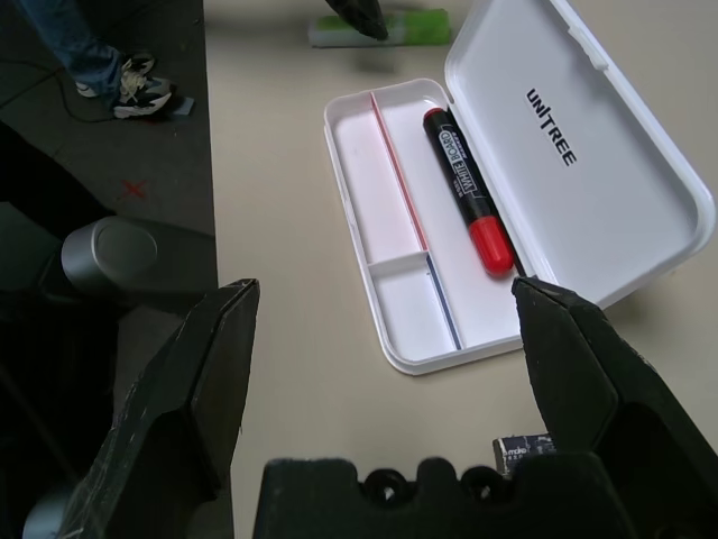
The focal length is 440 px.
What's the range from the camera to the case @ 403,337? [cm] A rough figure will do. Return JSON.
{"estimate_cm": 24}
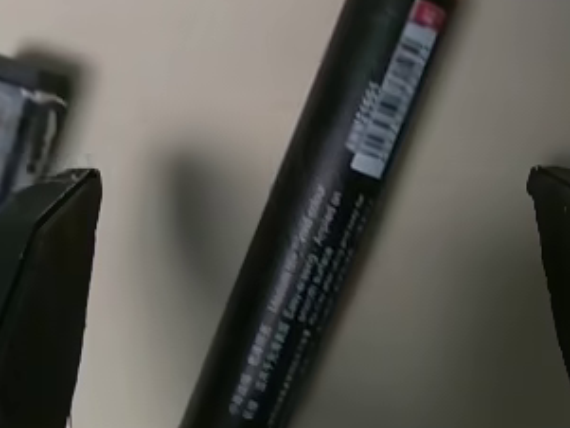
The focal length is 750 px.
What's the range from the camera to point 67,243? [cm] A rough figure will do. Return JSON.
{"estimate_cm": 11}
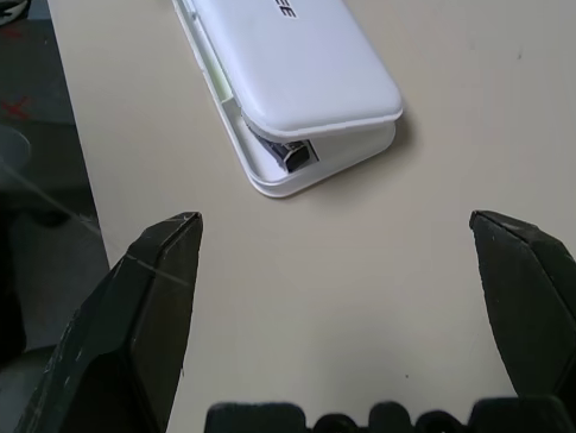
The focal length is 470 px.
What's the range from the camera to point 314,403? [cm] A rough figure will do. Return JSON.
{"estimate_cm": 22}
